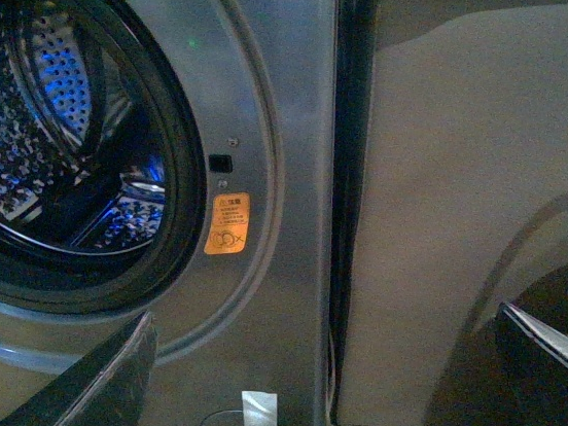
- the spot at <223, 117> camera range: 0.307 metres.
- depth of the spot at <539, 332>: 0.083 metres.
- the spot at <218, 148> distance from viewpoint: 0.320 metres.
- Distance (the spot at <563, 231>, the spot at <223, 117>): 0.295 metres.
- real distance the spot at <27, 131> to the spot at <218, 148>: 0.603 metres.
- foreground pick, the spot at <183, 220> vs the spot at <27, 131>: The spot at <183, 220>.
